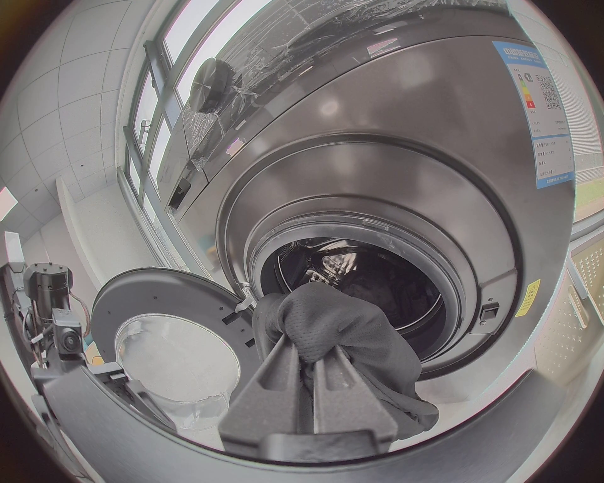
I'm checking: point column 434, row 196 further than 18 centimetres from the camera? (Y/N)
N.
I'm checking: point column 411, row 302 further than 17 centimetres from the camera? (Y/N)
Y.
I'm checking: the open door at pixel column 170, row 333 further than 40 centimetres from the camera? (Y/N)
N.
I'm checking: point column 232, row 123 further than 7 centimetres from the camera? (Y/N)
Y.
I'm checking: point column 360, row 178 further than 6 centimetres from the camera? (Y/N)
Y.
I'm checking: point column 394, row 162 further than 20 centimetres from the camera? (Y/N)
N.
